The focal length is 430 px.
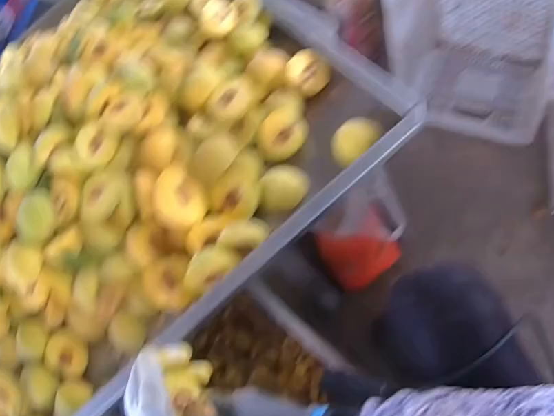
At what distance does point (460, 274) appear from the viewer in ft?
1.333

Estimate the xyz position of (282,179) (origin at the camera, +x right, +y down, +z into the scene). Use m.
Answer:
(0.008, -0.038, 0.563)

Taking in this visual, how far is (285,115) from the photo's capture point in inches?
22.60

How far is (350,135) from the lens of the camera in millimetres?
535

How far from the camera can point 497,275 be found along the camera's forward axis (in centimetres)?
78.0

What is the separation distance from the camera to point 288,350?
72.7 centimetres

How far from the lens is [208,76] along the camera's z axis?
1.991 ft

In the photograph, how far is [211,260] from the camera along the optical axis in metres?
0.484

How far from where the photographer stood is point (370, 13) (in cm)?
91.4

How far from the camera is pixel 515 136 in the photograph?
0.854m

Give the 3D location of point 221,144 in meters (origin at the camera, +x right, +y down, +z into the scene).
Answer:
(-0.077, -0.083, 0.574)
